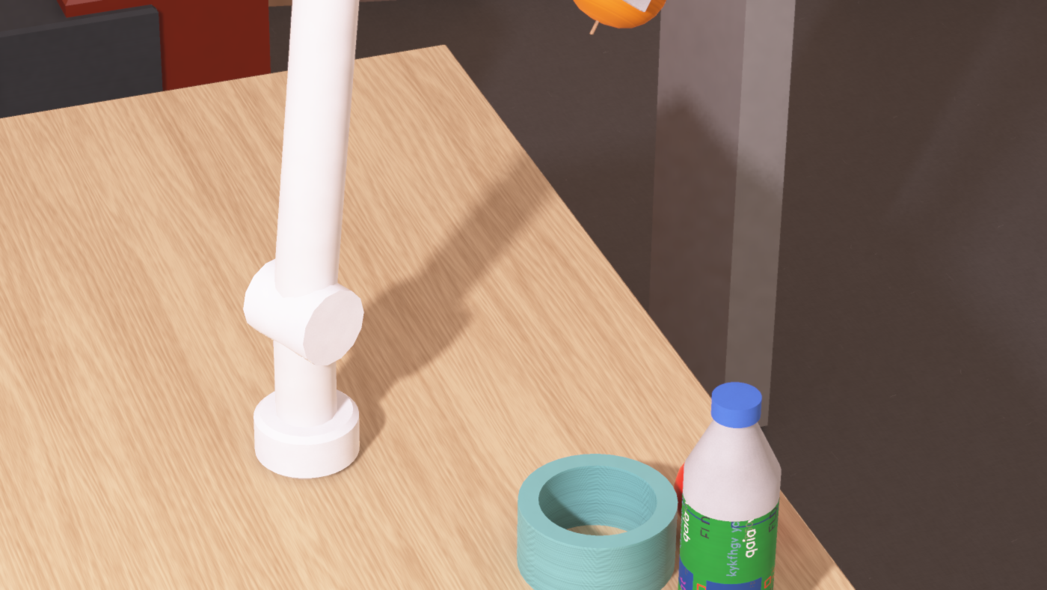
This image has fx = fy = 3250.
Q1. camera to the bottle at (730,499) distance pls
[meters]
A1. 1.95 m

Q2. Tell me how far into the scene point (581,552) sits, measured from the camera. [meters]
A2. 2.04 m

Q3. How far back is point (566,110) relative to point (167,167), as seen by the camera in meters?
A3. 1.76 m

